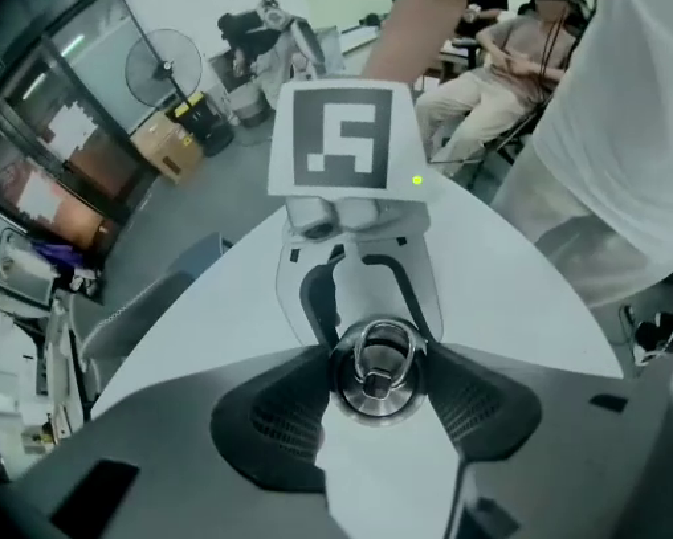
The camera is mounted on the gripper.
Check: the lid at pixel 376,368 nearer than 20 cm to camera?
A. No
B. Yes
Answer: B
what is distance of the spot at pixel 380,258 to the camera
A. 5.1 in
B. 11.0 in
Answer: A
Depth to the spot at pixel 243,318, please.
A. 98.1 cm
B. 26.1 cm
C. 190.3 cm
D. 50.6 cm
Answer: B
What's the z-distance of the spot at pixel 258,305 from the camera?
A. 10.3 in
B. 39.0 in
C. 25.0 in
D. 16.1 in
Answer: A
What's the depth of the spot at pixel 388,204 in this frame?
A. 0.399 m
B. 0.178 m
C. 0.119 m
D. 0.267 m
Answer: C
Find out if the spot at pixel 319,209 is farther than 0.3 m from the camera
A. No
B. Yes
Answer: A
